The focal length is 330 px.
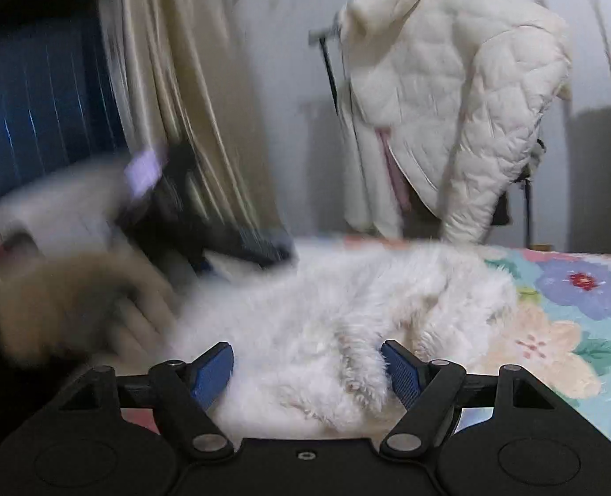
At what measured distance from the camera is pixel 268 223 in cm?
143.1

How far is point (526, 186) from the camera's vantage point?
69.1 centimetres

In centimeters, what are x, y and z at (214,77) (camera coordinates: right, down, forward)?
(-35.8, -69.3, 118.4)

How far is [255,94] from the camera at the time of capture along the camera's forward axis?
4.659 ft

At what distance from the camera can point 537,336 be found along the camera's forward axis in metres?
0.294

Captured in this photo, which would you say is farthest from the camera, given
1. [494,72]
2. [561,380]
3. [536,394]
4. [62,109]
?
[62,109]

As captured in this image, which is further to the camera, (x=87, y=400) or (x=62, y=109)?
(x=62, y=109)

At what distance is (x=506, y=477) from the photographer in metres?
0.039

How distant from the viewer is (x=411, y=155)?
0.749 metres

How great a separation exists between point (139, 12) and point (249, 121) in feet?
2.273

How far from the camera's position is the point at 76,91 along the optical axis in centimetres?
115.5

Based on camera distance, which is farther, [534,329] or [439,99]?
[439,99]

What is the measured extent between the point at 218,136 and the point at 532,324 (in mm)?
1177

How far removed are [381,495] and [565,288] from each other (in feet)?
1.496

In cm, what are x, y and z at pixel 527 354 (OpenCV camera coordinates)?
(23.2, 10.5, 27.7)

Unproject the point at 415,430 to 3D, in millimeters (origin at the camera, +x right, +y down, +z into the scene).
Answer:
(23, 37, 58)

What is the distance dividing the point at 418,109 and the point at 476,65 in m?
0.192

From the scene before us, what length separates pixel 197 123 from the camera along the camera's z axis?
45.95 inches

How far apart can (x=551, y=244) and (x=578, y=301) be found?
734 millimetres

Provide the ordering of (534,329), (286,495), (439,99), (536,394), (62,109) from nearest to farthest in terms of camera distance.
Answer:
1. (286,495)
2. (536,394)
3. (534,329)
4. (439,99)
5. (62,109)

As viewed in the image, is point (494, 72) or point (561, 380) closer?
point (561, 380)

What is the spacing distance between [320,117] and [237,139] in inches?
13.82

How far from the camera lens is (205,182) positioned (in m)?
1.242
